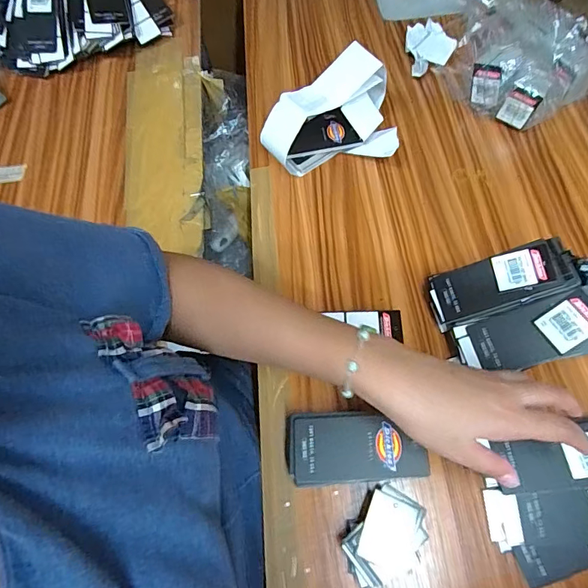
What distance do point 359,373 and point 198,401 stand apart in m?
0.105

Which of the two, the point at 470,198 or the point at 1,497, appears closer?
the point at 1,497

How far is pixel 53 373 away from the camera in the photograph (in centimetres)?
20.4

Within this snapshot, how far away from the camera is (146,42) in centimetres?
64.9

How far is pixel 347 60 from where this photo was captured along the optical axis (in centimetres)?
47.0

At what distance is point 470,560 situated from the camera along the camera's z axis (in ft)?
1.171

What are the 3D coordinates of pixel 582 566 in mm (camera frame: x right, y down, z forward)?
(229, 215, 340)

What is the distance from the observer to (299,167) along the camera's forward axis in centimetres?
52.3

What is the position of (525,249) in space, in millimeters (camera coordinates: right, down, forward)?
(217, -42, 389)

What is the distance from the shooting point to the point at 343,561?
36.3 centimetres

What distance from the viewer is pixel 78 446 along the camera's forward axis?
0.652 ft

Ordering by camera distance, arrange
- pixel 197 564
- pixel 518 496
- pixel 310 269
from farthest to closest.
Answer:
1. pixel 310 269
2. pixel 518 496
3. pixel 197 564

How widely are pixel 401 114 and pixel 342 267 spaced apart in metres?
0.249

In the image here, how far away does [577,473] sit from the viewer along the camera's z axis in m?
0.353

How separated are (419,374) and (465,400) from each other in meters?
0.035

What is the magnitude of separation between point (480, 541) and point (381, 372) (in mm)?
196

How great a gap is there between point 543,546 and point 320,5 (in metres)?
0.777

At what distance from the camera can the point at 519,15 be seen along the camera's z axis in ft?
1.681

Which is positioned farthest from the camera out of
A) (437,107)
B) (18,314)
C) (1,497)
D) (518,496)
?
(437,107)

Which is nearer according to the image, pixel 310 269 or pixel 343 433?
pixel 343 433

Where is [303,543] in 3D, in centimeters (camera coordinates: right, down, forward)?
(0.9, 21.0, 37.4)

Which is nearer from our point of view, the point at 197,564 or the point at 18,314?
the point at 18,314

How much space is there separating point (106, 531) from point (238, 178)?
0.539m
